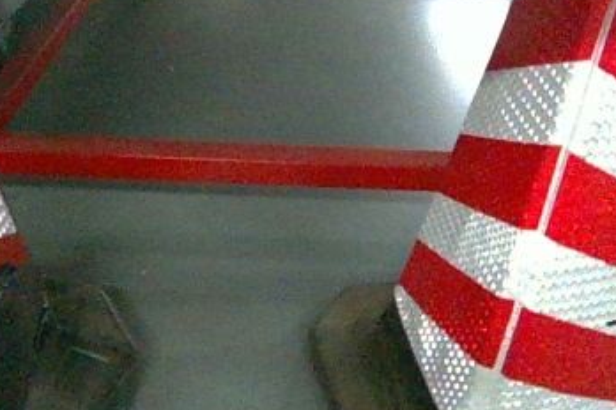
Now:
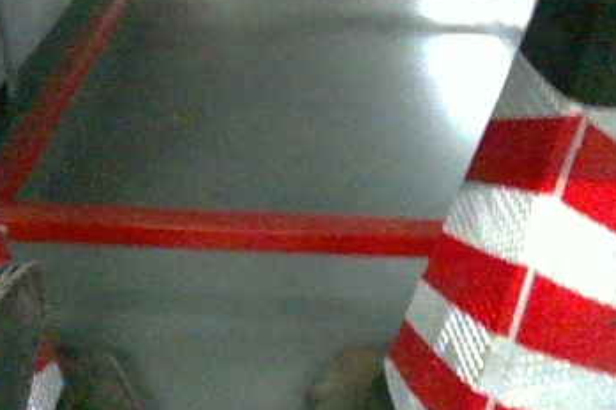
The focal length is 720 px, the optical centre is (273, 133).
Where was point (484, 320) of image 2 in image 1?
[508, 215]
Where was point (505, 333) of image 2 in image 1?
[533, 226]
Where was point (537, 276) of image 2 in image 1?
[570, 156]
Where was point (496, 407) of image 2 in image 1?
[522, 313]
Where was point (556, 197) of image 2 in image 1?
[593, 63]
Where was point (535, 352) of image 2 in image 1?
[566, 247]
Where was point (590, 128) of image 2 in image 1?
out of view
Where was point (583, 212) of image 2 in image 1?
out of view
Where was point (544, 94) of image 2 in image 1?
out of view
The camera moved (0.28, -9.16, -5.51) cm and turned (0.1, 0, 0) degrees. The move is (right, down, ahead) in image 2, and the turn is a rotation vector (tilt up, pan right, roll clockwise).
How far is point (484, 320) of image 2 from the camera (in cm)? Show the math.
Same point in image 1: (508, 215)
Lens distortion: small
With the camera's turn undone = (508, 215) rotated by (-0.1, 0, 0) degrees = (508, 216)
Disparity in y = 216 - 320 = -104 px
Pixels from centre = 216 - 133 = 83 px
Depth = (focal length * move down - pixels from centre * move ahead) / disparity = (720 * (-9.16) - 83 * (-5.51)) / (-104) = (-6595.2 - (-457.33)) / (-104) = -6137.87 / (-104) = 59.0 cm
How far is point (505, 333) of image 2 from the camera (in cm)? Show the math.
Same point in image 1: (533, 226)
Lens distortion: small
With the camera's turn undone = (533, 226) rotated by (-0.1, 0, 0) degrees = (533, 227)
Disparity in y = 227 - 333 = -106 px
Pixels from centre = 227 - 133 = 94 px
Depth = (focal length * move down - pixels from centre * move ahead) / disparity = (720 * (-9.16) - 94 * (-5.51)) / (-106) = (-6595.2 - (-517.94)) / (-106) = -6077.26 / (-106) = 57.3 cm
